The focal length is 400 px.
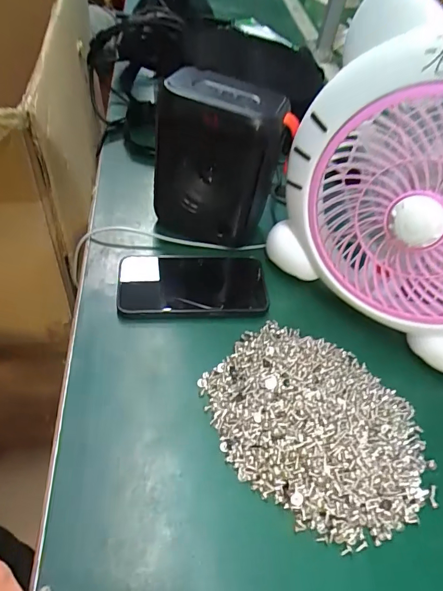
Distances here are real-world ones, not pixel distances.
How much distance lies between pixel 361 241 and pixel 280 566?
10.03 inches

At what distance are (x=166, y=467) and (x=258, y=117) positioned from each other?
29.0 centimetres

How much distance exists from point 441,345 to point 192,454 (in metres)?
0.24

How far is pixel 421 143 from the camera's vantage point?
30.1 cm

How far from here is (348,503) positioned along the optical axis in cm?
29.5

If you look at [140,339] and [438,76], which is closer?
[438,76]

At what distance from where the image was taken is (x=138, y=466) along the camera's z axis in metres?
0.30

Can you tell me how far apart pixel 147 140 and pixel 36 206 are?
0.18 m

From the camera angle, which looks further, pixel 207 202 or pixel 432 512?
pixel 207 202

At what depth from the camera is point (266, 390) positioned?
336 mm

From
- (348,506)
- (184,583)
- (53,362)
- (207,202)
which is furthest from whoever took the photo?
(53,362)

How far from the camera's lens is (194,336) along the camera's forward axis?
14.85 inches

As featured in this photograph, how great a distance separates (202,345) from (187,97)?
0.21 m

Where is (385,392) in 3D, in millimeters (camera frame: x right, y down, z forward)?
(147, 86, 362)

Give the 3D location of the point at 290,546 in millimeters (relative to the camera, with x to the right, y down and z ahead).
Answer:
(48, 177, 285)

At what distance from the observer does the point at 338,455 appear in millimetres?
309

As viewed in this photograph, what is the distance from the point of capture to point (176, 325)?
38.3 cm

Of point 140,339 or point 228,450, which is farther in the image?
point 140,339

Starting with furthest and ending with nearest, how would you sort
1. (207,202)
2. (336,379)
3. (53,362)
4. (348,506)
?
(53,362)
(207,202)
(336,379)
(348,506)

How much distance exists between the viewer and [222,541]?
0.926 ft

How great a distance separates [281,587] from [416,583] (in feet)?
0.32

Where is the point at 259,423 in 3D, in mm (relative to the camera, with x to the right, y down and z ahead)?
(30, 102, 321)

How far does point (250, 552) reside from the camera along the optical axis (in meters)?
0.28
